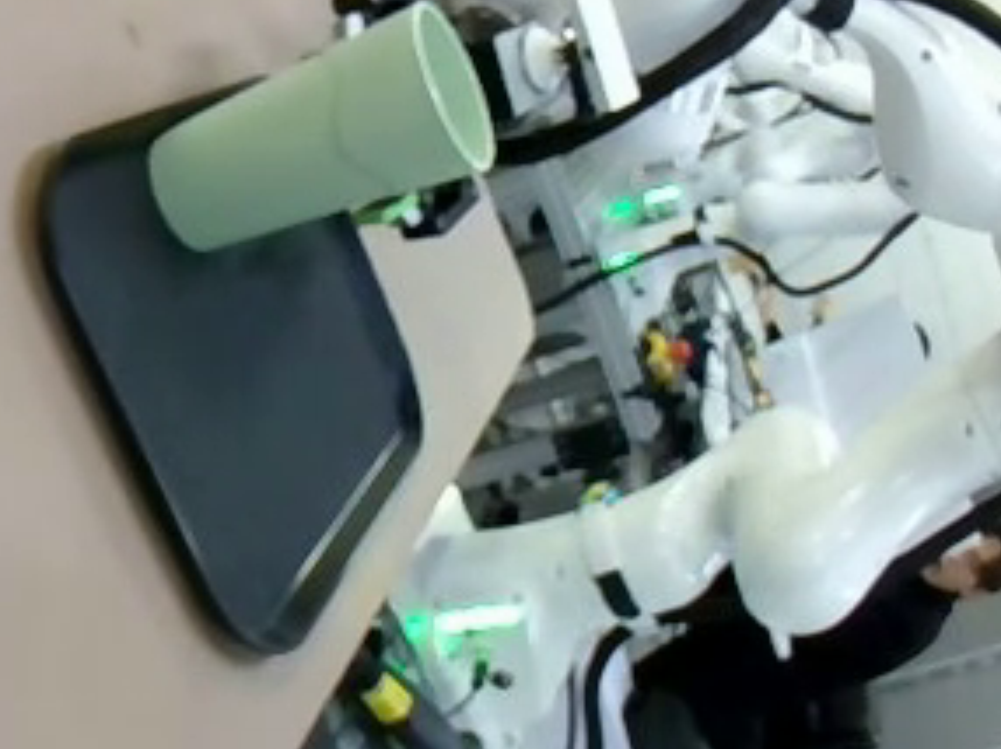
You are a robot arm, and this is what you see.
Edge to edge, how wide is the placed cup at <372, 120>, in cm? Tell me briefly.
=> Something like 7.2 centimetres.
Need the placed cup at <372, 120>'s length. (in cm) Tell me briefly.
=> Around 17.0 centimetres long.
